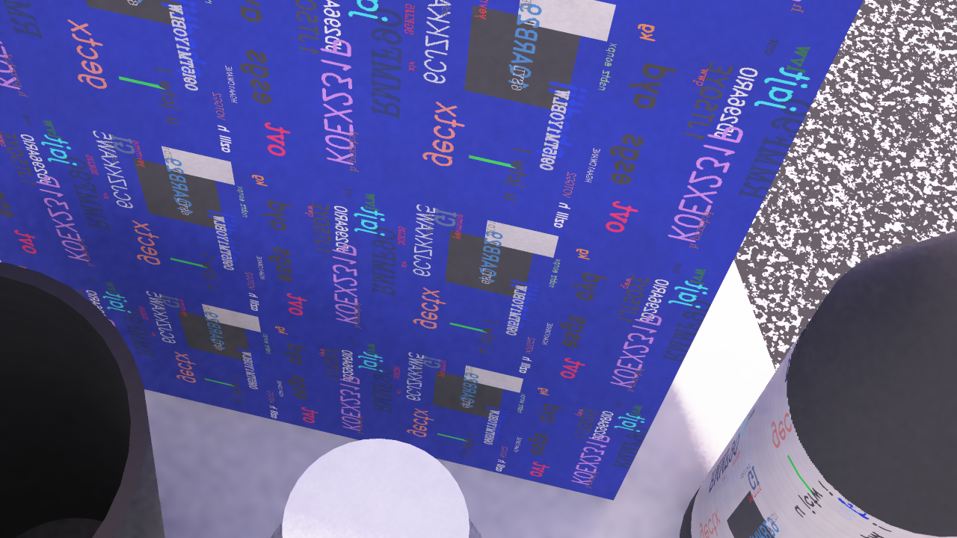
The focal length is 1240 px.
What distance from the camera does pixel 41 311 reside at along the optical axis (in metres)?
0.24

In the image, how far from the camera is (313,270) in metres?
0.26

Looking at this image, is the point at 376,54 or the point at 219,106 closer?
the point at 376,54

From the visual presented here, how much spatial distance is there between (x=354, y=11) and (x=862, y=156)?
0.26 meters

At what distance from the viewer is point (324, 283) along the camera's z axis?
0.27 metres

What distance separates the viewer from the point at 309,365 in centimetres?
30.7

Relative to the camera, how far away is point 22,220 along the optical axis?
27.4 centimetres

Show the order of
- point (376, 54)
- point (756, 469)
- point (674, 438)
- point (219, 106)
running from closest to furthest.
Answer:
point (376, 54) → point (219, 106) → point (756, 469) → point (674, 438)

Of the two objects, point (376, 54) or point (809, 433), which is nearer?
point (376, 54)

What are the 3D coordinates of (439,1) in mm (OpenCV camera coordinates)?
(-6, -40, 184)

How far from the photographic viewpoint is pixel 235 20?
19.8cm

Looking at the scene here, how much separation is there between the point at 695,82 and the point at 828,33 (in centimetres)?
2.2

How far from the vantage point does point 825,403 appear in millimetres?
228

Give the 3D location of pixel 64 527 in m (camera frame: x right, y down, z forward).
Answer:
(-0.108, 0.067, 0.321)

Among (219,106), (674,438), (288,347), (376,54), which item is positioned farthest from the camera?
(674,438)

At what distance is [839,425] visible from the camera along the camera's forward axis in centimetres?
22.6

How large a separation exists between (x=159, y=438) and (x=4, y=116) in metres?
0.13

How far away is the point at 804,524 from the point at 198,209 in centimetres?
14.1

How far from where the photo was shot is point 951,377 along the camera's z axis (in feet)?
0.68

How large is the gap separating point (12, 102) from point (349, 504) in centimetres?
10.2

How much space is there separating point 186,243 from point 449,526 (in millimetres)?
101

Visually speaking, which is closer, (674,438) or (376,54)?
(376,54)

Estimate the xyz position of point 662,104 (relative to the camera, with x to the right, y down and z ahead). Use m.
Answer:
(0.029, -0.026, 0.193)
